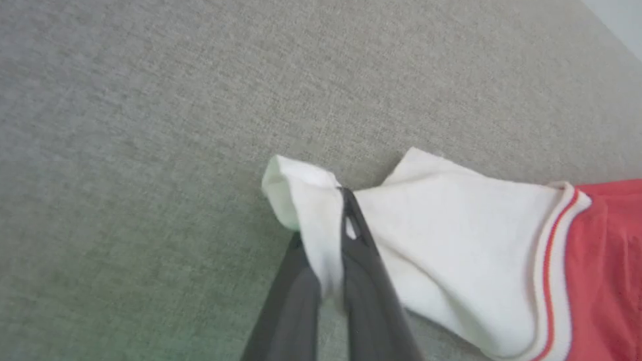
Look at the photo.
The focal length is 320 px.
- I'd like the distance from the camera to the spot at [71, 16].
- 10.8 centimetres
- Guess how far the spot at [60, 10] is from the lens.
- 10.7 centimetres
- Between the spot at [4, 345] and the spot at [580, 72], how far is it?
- 33.8 centimetres
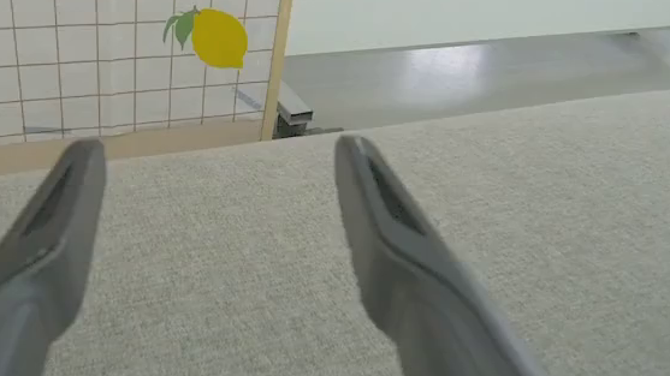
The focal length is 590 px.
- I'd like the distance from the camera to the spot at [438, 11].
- 116.0 centimetres
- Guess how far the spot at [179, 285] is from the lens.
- 20.4 centimetres
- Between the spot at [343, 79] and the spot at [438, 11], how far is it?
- 21.8 centimetres
